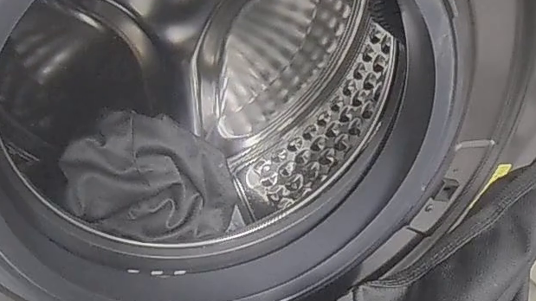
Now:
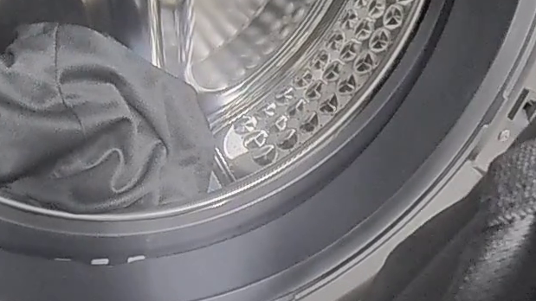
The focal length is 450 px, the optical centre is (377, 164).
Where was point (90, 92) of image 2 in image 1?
[155, 163]
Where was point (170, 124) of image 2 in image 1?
[206, 181]
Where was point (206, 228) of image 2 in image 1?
[228, 256]
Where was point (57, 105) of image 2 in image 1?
[133, 172]
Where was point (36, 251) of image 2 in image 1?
[123, 266]
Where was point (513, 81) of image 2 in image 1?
[432, 176]
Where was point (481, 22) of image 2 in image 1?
[408, 140]
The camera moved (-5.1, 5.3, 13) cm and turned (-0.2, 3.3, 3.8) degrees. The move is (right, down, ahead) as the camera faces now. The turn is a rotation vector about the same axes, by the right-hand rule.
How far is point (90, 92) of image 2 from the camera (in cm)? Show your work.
In image 1: (155, 163)
Lens distortion: too large to triangulate
Depth by eye ≈ 23.2 cm
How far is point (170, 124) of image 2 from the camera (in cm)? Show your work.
In image 1: (206, 181)
Lens distortion: too large to triangulate
Depth by eye ≈ 28.0 cm
